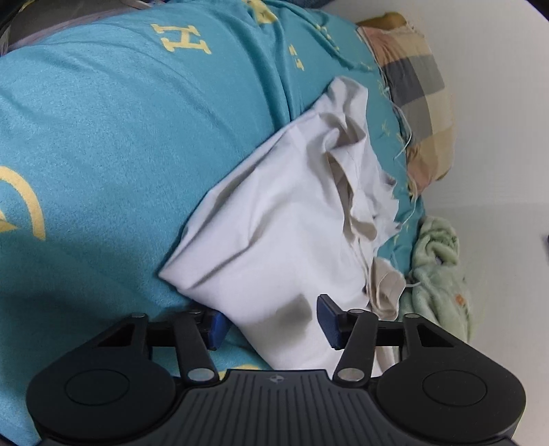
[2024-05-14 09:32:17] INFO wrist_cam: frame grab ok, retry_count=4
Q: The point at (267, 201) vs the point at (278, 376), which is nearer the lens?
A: The point at (278, 376)
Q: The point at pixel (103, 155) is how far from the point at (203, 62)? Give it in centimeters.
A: ~11.9cm
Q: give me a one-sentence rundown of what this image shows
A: A black two-fingered gripper is over a crumpled white cloth lying on blue fabric with yellow markings, with a checked cloth and other fabric toward the right.
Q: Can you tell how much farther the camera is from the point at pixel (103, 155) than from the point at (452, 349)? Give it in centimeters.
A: ~5.0cm
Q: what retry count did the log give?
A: The log gave a retry count of 4.
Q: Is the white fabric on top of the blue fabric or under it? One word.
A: On
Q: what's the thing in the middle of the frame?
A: It's a crumpled piece of white cloth.
